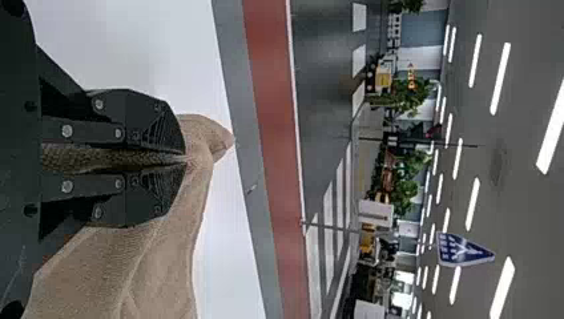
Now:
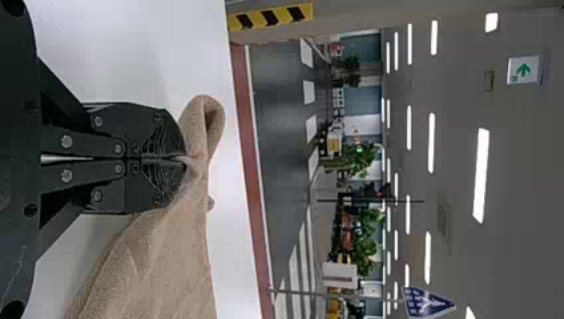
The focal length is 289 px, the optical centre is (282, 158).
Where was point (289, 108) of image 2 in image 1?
[334, 36]
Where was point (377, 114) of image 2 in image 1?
[438, 46]
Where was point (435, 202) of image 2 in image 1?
[491, 148]
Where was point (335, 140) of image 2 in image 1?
[386, 75]
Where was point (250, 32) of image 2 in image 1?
out of view
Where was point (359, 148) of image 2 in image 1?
[412, 84]
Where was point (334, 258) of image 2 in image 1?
[372, 196]
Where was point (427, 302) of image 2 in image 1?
[463, 249]
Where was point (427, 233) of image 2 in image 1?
[476, 179]
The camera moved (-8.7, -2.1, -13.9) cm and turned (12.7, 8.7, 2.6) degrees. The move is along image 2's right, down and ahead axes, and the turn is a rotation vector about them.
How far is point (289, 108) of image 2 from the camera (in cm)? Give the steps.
Match in image 1: (334, 36)
Lens distortion: small
Corrected for the turn = (334, 36) rotated by (-12.7, -8.7, -2.6) degrees = (284, 106)
Disparity in x = 284 - 289 = -5 px, too small to triangulate
Estimated depth ≈ 507.0 cm
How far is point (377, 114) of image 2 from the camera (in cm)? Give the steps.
Match in image 1: (438, 46)
Lens distortion: small
Corrected for the turn = (438, 46) rotated by (-12.7, -8.7, -2.6) degrees = (375, 114)
Disparity in x = 375 - 377 = -2 px, too small to triangulate
Estimated depth ≈ 1291.6 cm
